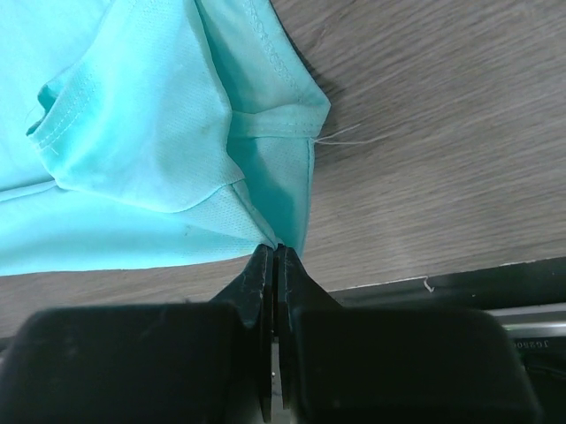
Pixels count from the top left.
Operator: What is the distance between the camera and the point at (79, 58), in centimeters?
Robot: 21.0
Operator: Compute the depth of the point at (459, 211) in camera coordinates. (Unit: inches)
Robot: 7.1
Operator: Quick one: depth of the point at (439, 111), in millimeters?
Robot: 162
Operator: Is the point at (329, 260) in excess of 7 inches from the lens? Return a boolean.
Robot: true
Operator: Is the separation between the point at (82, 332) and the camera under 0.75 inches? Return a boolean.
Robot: false
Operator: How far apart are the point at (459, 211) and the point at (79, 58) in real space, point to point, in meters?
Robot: 0.239
